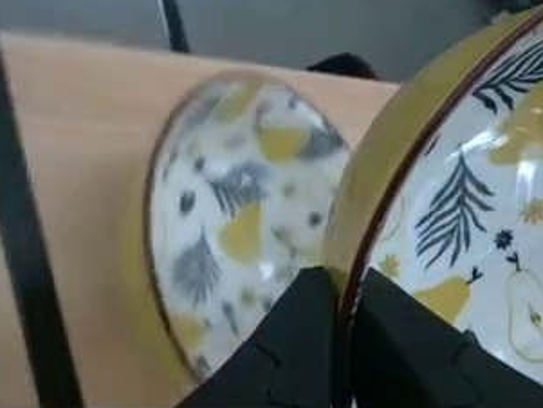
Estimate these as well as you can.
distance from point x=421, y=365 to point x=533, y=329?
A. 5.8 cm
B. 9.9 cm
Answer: B. 9.9 cm
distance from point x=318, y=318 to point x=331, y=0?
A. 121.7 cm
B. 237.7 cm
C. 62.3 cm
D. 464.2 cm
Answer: B. 237.7 cm
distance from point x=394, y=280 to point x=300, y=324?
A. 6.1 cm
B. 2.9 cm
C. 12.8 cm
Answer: A. 6.1 cm
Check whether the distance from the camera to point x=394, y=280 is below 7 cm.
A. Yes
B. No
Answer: B. No
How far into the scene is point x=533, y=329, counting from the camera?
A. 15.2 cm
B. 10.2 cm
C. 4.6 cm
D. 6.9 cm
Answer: A. 15.2 cm
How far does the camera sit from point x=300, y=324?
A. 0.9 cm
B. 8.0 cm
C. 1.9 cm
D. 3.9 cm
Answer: B. 8.0 cm
